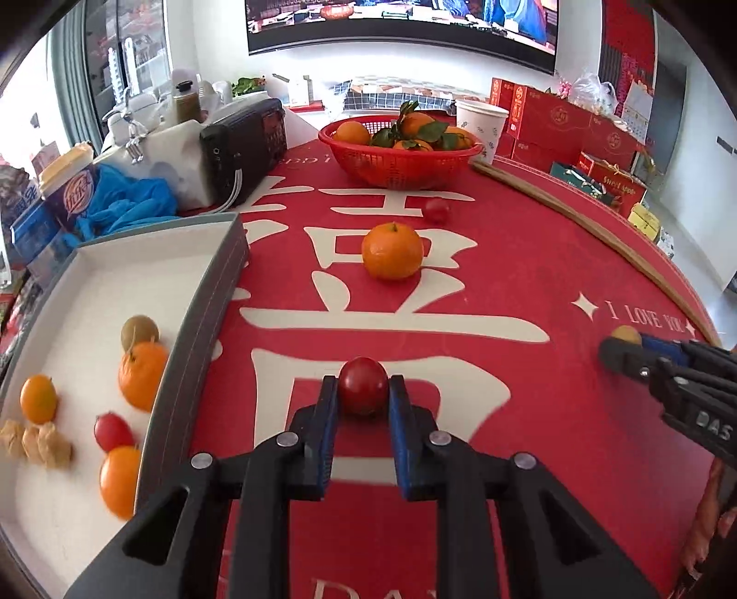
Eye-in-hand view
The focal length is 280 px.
If you scatter-plot the objects' pixel coordinates on matplotlib's default y-up axes without inverting them, which of the orange at x=392, y=250 or the small red tomato at x=362, y=379 is plotted higher?
(1) the small red tomato
(2) the orange
(1) the small red tomato
Which side, right or left, should the arm veer to avoid clipping the tray at x=175, y=271?
(1) left
(2) right
(2) right
Pushing a blind up over this picture from the bottom, which disappears first: the small red tomato at x=362, y=379 or the orange at x=392, y=250?
(1) the small red tomato
(2) the orange
(1) the small red tomato
